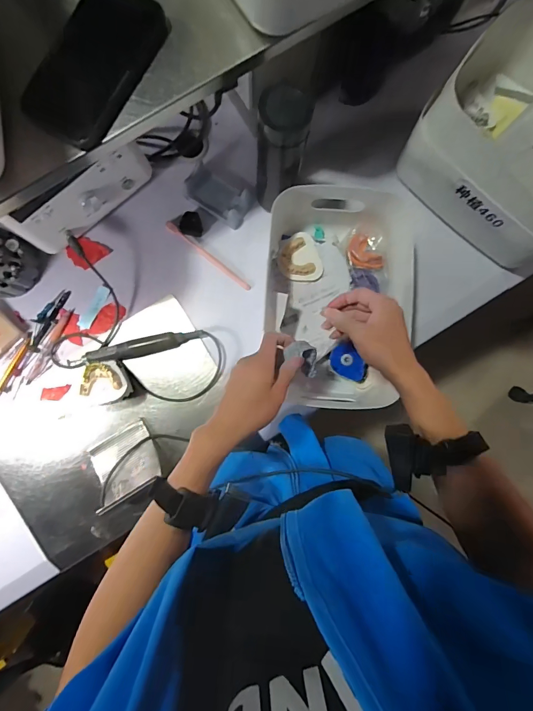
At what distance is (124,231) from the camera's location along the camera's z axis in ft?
2.001

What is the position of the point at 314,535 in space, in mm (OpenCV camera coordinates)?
(36, 136, 276)

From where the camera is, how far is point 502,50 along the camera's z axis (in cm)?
50.6

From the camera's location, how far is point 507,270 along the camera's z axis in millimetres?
628

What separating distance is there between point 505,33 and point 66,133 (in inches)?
22.47

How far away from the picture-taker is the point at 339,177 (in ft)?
2.015

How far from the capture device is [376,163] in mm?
625

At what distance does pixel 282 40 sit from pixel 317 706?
57.2 cm

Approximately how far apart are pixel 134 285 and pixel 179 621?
500mm

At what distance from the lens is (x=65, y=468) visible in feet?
2.001

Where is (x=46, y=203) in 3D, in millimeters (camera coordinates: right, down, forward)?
(-313, -216, 521)

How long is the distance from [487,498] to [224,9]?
57.1 centimetres

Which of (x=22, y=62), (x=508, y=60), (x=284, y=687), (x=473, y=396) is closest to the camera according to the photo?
(x=284, y=687)

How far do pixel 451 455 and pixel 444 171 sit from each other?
1.304 ft

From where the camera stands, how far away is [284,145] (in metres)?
0.444

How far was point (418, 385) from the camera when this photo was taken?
416mm

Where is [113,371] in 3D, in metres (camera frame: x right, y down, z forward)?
(-0.234, 0.024, 0.559)

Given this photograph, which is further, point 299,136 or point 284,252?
point 284,252

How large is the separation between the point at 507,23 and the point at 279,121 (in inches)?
13.49

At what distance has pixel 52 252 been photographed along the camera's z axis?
0.597 m

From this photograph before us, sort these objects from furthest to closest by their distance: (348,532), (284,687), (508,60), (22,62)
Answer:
(508,60), (22,62), (348,532), (284,687)

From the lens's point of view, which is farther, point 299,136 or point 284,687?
point 299,136

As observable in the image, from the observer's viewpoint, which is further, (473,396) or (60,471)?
(473,396)
